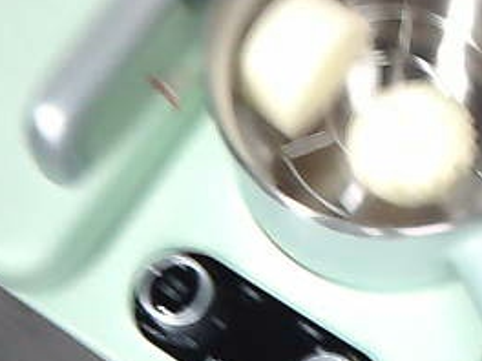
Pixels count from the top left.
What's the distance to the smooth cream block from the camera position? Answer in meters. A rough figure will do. 0.35 m from the camera.
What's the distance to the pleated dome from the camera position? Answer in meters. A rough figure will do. 0.34 m from the camera.
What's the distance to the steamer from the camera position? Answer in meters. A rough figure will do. 0.38 m from the camera.
